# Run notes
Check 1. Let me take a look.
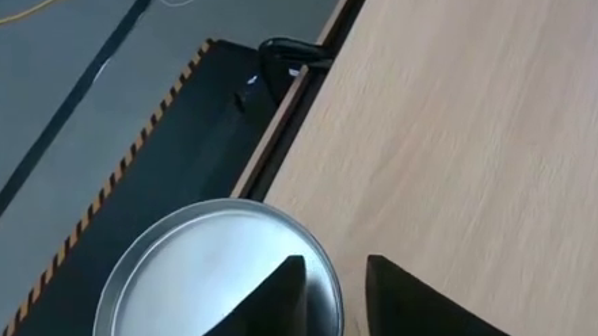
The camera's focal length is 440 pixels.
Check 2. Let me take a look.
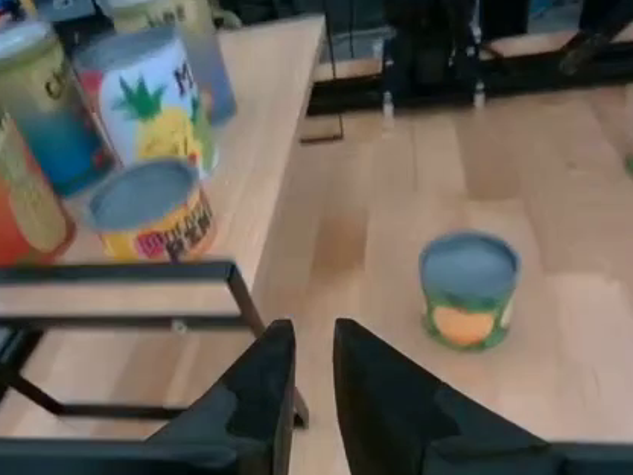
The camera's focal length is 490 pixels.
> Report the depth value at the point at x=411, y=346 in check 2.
Approx. 0.368 m
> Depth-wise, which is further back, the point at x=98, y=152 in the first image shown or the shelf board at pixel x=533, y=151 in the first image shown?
The point at x=98, y=152 in the first image shown
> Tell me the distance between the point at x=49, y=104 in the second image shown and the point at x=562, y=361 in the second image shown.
Approx. 0.373 m
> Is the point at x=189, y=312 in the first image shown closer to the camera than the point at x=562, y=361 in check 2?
Yes
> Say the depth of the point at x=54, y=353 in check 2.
Approx. 0.411 m
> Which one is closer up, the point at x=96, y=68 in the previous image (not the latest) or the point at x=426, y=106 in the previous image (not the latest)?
The point at x=426, y=106 in the previous image (not the latest)
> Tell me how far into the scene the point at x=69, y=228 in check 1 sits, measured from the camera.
Approx. 1.461 m
